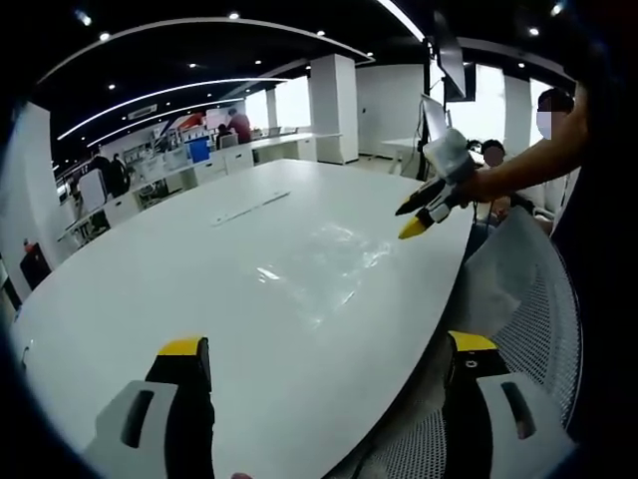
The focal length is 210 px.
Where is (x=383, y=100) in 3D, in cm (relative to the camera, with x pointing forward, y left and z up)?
(413.3, -140.0, 335.7)

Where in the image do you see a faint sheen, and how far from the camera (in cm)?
[319, 263], 39.4 cm

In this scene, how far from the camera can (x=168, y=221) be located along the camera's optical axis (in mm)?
632

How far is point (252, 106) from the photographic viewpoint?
6158 mm

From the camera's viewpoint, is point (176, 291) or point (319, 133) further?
point (319, 133)

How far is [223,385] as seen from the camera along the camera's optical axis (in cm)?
19.0

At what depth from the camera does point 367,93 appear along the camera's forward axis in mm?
4266

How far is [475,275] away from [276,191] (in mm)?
704

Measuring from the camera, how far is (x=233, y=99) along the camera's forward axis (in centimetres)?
585.5

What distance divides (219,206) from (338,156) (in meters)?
4.07

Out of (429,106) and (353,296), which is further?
(429,106)

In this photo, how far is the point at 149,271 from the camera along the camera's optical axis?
37.9 cm

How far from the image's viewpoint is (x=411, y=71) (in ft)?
11.02

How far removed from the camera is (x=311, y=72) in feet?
12.63

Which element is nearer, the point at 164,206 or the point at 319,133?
the point at 164,206

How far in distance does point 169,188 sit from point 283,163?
3773 millimetres

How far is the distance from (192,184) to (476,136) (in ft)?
17.07

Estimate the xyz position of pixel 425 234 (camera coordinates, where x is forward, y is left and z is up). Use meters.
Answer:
(0.464, -0.239, 0.014)
